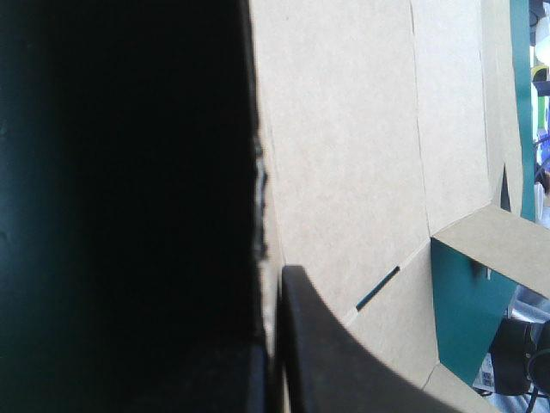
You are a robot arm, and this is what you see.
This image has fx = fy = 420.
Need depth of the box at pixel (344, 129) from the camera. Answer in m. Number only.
0.238
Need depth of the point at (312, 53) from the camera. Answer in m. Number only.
0.212
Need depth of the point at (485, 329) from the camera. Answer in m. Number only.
0.468
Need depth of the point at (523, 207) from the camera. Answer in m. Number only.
0.665
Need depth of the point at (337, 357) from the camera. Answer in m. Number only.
0.073
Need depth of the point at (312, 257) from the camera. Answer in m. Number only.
0.211
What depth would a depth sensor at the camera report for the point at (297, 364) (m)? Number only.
0.071
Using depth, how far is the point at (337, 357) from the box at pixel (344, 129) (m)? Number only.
0.178
